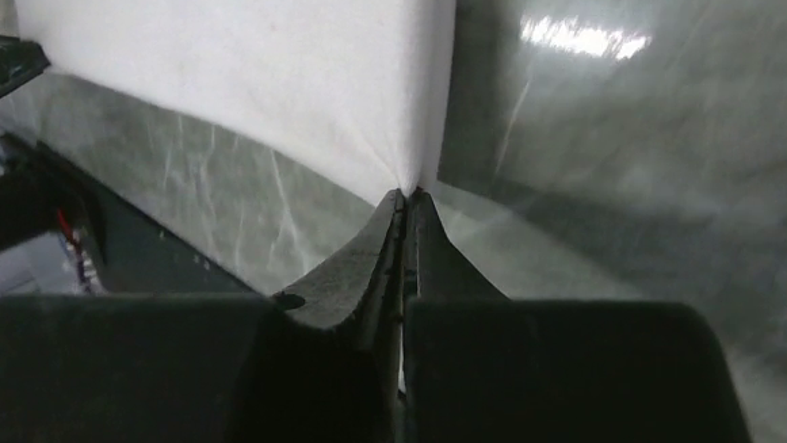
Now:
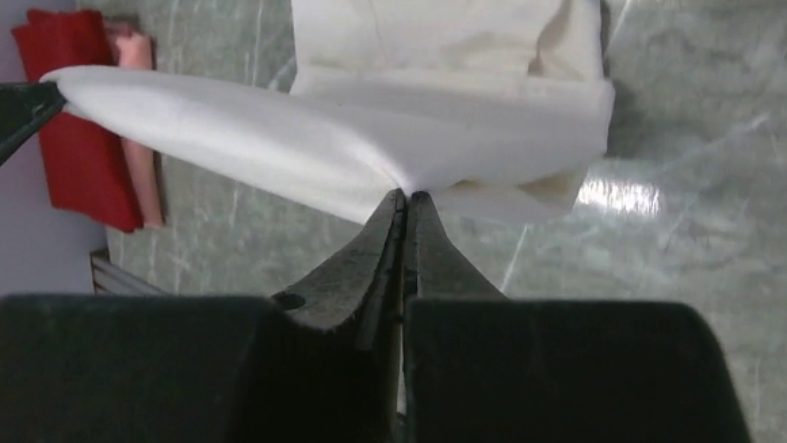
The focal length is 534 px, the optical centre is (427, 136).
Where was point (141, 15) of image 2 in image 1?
out of view
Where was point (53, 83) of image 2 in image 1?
moved
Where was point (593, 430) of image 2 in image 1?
on the gripper
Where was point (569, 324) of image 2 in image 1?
on the gripper
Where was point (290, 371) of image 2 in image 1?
on the gripper
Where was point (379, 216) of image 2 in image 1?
on the gripper
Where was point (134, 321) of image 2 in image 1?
on the gripper
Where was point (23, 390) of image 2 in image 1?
on the gripper
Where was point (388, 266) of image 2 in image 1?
on the gripper
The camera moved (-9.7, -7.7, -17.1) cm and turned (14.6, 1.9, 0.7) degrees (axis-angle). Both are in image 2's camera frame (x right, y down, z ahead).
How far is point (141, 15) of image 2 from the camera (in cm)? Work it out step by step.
Match in image 1: out of view, so can't triangulate
Depth ≈ 58.0 cm
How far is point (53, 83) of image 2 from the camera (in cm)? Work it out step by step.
Match in image 1: it moved, so can't triangulate
Depth ≈ 28.7 cm
